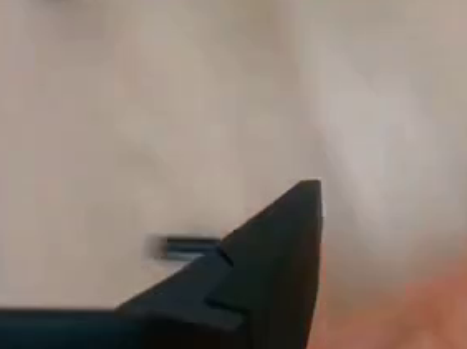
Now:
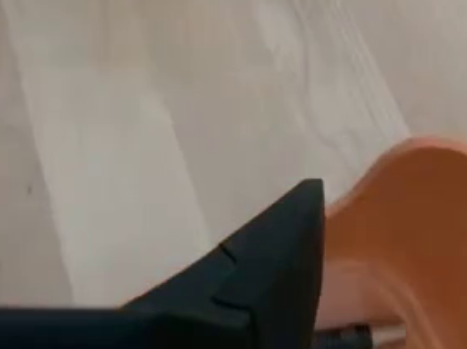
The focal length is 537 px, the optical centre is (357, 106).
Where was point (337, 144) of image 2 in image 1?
out of view
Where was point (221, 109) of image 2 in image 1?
out of view
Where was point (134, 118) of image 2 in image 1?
[404, 130]
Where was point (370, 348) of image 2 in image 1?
out of view
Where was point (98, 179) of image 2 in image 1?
[385, 182]
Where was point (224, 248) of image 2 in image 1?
on the gripper
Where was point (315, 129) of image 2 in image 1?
out of view
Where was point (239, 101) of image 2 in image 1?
out of view
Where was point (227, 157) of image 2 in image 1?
out of view
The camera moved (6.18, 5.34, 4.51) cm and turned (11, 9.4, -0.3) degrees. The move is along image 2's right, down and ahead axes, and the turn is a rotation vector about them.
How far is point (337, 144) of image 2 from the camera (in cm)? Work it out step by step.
Match in image 1: out of view, so can't triangulate
Depth by eye ≈ 21.1 cm
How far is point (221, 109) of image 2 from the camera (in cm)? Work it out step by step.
Match in image 1: out of view, so can't triangulate
Depth by eye ≈ 20.3 cm
